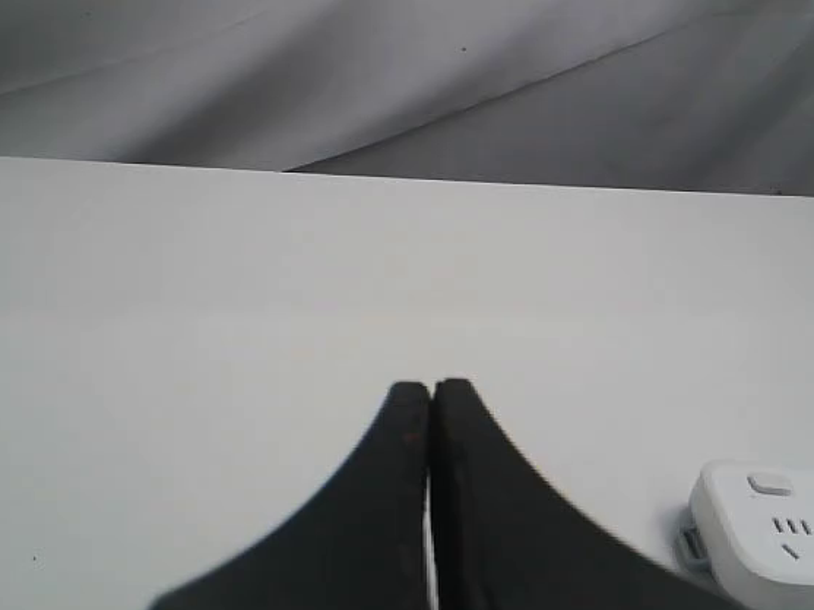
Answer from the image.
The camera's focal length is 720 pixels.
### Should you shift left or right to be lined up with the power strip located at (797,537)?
right

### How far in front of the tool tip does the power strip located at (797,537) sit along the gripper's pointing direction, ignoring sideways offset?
0.147 m

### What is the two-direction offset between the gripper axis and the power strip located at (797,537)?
right 0.154 m, down 0.142 m

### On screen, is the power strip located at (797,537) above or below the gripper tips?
below

